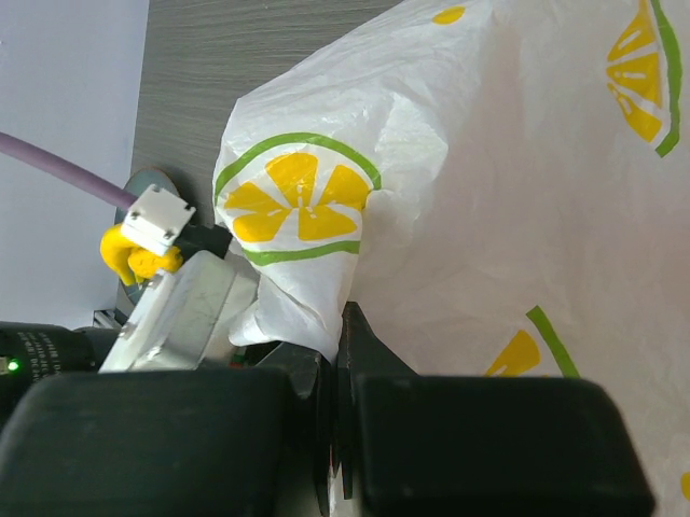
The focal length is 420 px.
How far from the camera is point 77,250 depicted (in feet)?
2.395

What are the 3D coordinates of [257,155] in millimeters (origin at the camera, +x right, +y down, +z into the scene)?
(-33, -38, 158)

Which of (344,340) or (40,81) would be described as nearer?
(344,340)

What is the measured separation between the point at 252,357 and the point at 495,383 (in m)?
0.152

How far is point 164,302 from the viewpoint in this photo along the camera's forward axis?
0.135 m

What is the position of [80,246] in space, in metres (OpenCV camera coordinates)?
(-0.465, -0.021, 0.731)

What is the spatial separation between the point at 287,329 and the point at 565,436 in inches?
3.16

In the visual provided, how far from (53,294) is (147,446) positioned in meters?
0.852

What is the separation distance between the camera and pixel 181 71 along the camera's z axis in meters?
0.581

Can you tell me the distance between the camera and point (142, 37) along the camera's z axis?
676mm

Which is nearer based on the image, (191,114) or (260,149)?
(260,149)

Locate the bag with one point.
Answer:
[485, 162]

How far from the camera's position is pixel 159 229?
146 millimetres

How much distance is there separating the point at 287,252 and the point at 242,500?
89mm

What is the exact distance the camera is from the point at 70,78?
2.113 ft

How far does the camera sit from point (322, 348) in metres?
0.096

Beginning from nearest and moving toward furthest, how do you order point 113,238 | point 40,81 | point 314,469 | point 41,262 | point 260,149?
1. point 314,469
2. point 260,149
3. point 113,238
4. point 40,81
5. point 41,262

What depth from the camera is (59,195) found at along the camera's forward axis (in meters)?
0.684
